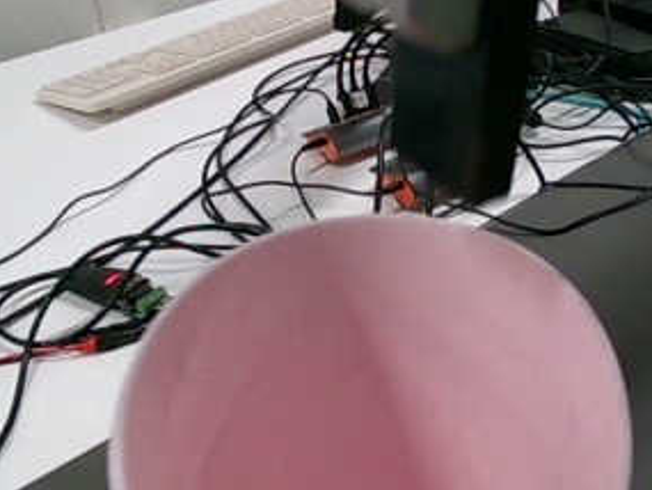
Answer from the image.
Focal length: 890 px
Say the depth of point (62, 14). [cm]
227.4
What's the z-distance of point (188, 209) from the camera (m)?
0.800
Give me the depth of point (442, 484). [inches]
6.5
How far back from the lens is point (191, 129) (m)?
0.944
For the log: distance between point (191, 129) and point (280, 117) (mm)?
92
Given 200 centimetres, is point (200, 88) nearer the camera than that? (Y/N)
Y
